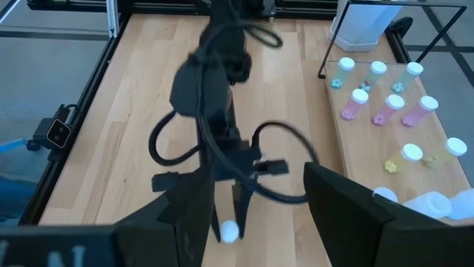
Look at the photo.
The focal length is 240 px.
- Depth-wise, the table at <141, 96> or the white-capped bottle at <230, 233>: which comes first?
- The white-capped bottle.
